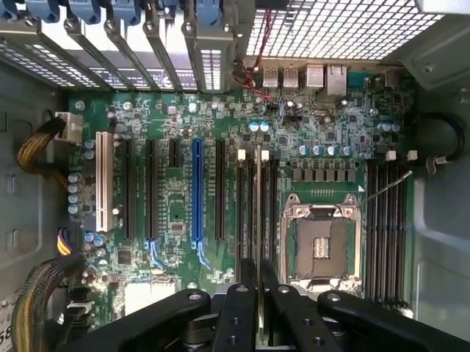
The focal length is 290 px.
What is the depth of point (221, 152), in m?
0.254
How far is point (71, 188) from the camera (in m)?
0.249
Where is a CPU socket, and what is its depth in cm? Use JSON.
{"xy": [321, 243], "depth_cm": 27.1}
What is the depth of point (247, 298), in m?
0.101
